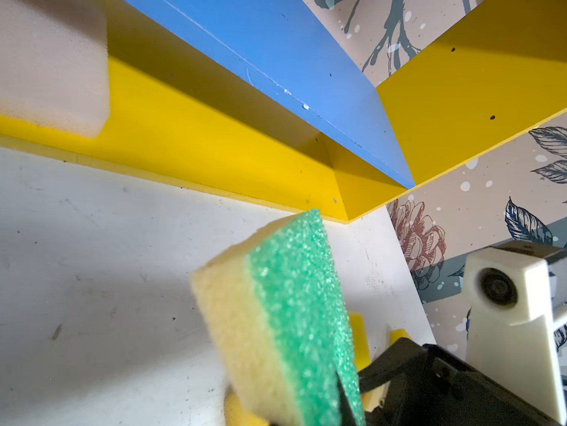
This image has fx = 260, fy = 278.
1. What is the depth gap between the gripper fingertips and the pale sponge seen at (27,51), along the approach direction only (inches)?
Roughly 5.3 in ahead of the tips.
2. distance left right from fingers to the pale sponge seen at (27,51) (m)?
Roughly 0.181 m to the left for the pale sponge seen at (27,51).
